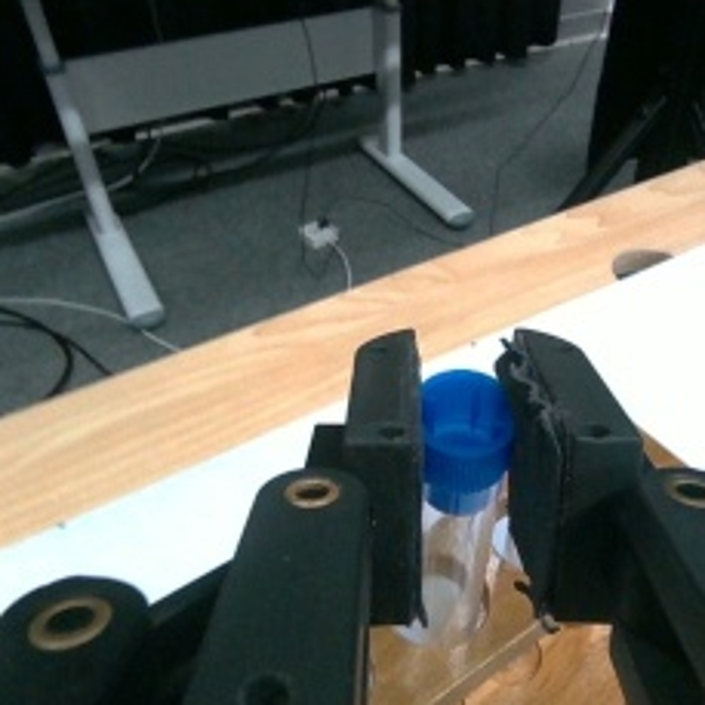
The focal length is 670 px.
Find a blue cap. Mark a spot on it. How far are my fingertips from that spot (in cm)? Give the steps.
Where the fingertips would meet: pixel (461, 405), depth ≈ 11.2 cm
Blue cap: pixel (466, 404), depth ≈ 9.9 cm
Ahead = object depth - fingertip depth = 9.9 - 11.2 = -1.3 cm
Right of the fingertips ≈ -0.1 cm
Down from the fingertips ≈ -0.1 cm
Distance = √(ahead² + right² + down²) = √((-1.3)² + (-0.1)² + (-0.1)²) = 1.3 cm
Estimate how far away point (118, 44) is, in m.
1.420
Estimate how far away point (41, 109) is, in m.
1.769
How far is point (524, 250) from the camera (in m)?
0.432
